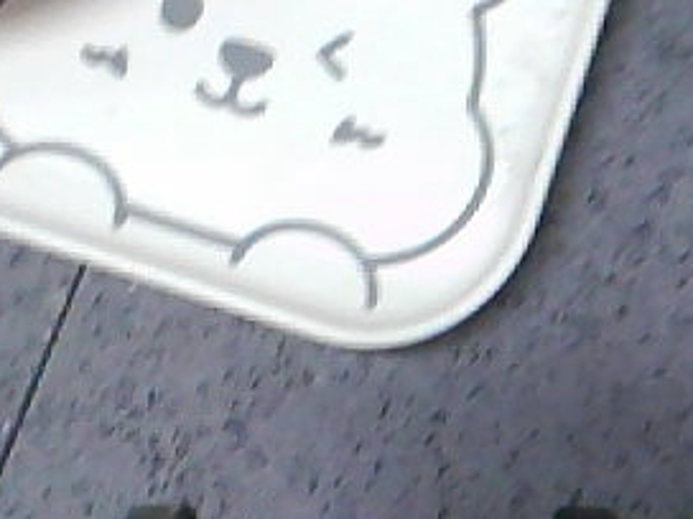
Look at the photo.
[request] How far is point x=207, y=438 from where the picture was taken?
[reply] 244 mm
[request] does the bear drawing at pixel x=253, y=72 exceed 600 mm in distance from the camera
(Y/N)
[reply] N
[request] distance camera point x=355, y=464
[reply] 241 mm
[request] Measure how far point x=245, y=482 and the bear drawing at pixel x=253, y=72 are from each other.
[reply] 84 mm
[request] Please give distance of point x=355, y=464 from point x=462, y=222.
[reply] 52 mm
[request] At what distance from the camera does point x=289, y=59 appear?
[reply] 261 mm
